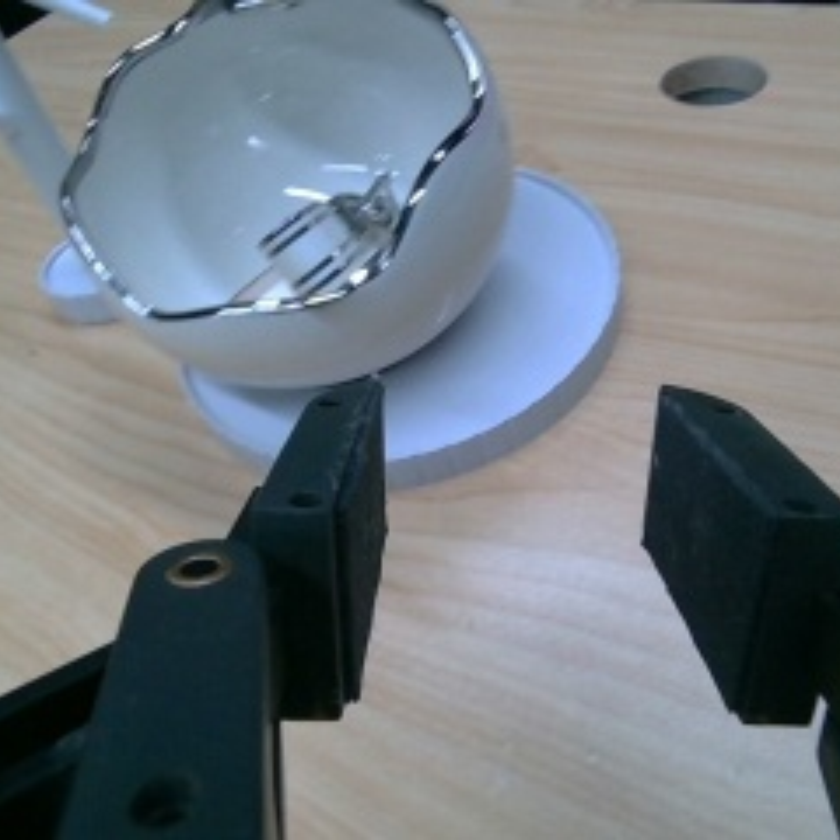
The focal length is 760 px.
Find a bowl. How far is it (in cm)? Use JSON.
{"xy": [285, 183], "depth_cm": 28.4}
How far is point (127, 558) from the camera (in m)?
0.245
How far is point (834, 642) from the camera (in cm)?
7.3
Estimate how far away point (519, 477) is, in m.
0.237
